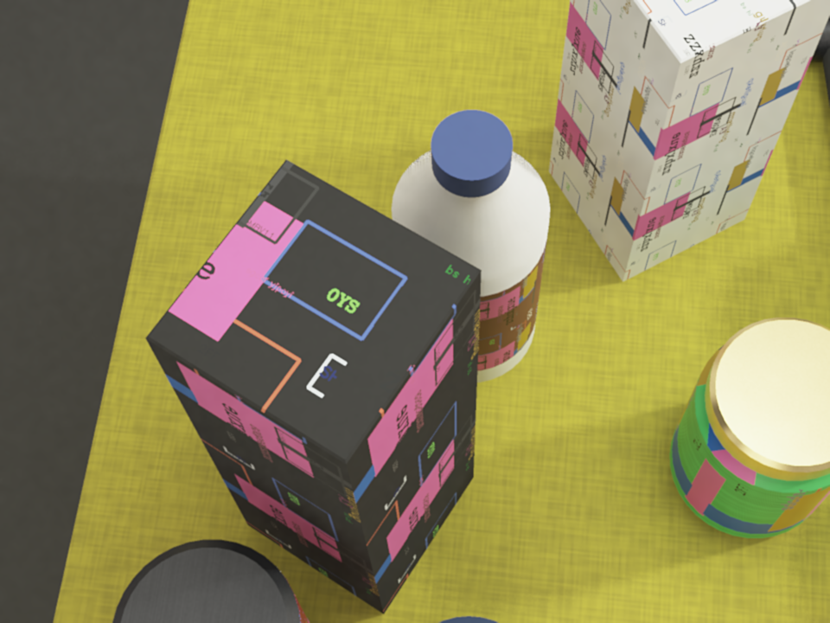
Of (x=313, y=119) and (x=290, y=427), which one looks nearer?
(x=290, y=427)

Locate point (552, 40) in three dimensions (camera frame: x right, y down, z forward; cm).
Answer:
(7.2, -14.2, 69.8)

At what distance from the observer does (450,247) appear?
51.2 cm

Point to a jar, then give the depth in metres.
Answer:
(758, 430), 0.508 metres

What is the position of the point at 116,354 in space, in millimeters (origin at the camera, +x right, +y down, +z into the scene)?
(-142, 20, 633)

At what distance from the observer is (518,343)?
23.66 inches

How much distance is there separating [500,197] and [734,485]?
0.150m

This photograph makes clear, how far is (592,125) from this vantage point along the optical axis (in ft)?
1.907

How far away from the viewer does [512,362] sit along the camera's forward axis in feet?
2.024

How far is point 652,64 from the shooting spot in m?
0.496

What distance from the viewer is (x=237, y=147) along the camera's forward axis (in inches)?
26.67

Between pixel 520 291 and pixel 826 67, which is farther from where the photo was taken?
pixel 826 67

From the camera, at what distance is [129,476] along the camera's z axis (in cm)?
60.8

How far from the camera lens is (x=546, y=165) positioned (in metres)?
0.668

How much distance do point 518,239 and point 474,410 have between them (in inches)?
2.70

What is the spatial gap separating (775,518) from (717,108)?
0.561 ft

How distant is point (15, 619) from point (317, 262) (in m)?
1.017

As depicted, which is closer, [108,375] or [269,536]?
[269,536]
